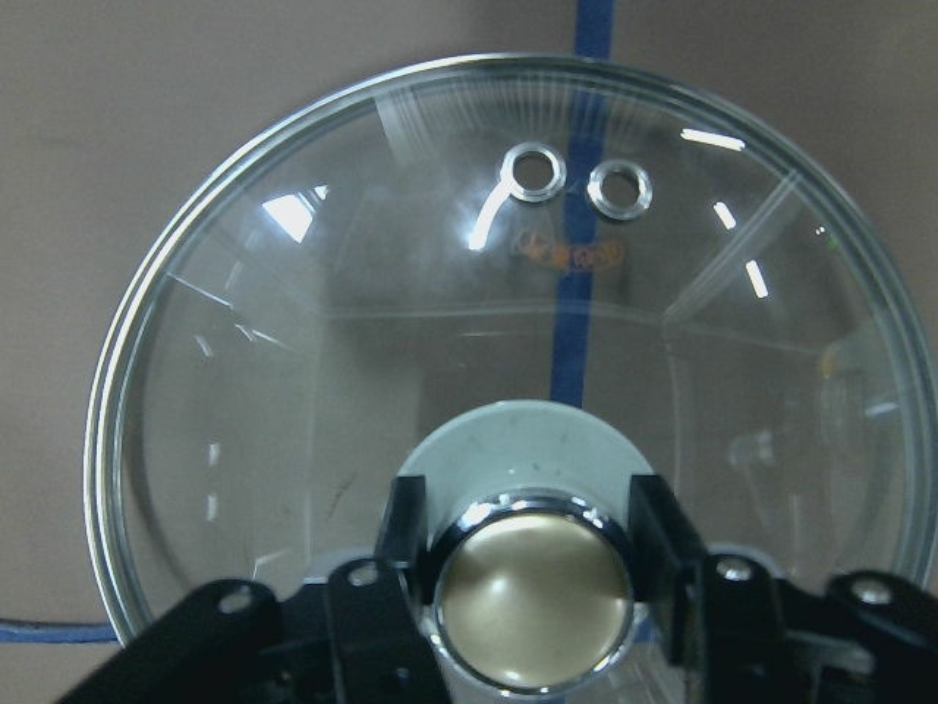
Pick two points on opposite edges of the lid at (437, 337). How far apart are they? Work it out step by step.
True size ≈ 23.1 cm
Edge pixels: (99, 362), (909, 303)
Apparent size = √((909 − 99)² + (362 − 303)²) = 812 px
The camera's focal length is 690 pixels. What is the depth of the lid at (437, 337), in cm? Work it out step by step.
Distance = focal length × true size ÷ apparent size = 690 × 23.1 ÷ 812 = 19.6 cm
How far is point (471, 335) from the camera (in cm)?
19.6
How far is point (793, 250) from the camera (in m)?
0.20
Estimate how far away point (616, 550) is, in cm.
14.1
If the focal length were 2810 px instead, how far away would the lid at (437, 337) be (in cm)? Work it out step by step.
Distance = focal length × true size ÷ apparent size = 2810 × 23.1 ÷ 812 = 79.9 cm
